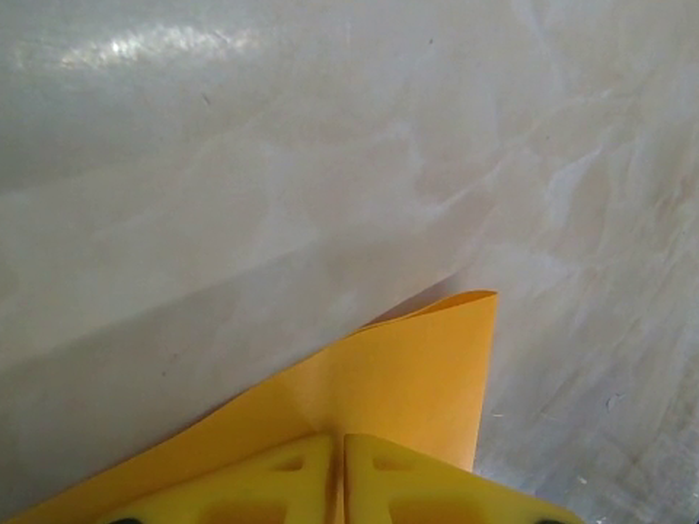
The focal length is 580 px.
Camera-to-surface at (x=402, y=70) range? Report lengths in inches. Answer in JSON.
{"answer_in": 3.0}
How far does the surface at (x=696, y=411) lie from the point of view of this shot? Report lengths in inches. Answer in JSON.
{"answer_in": 11.5}
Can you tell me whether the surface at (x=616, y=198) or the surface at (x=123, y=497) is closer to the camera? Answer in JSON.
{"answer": "surface at (x=123, y=497)"}
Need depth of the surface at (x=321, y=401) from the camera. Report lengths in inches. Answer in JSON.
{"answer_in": 3.3}
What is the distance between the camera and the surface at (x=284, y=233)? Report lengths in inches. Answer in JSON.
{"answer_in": 2.9}
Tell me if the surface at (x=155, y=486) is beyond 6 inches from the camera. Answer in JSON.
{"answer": false}
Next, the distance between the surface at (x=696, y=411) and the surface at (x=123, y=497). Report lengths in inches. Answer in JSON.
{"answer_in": 12.1}
